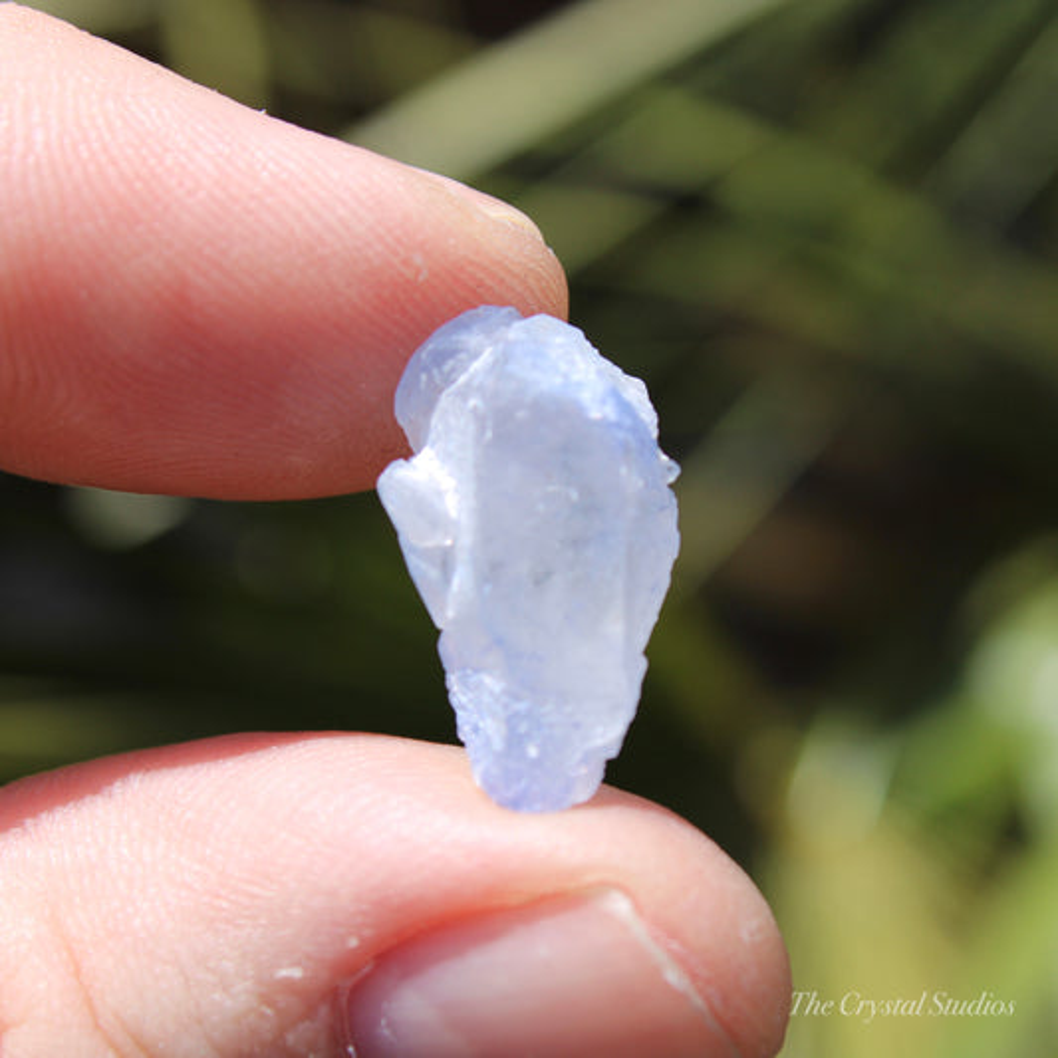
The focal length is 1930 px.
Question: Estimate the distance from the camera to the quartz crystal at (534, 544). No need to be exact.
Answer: It's roughly 8 cm from the lens.

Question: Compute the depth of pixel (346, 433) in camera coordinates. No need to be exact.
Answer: Maybe 10 cm.

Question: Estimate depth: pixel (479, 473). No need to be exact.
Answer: Around 8 cm.

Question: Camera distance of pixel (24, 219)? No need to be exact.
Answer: Roughly 9 cm from the viewpoint.

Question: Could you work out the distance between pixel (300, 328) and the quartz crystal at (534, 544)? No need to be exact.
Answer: Roughly 2 cm in a straight line.

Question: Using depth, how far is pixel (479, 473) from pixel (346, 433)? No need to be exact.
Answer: 2 cm

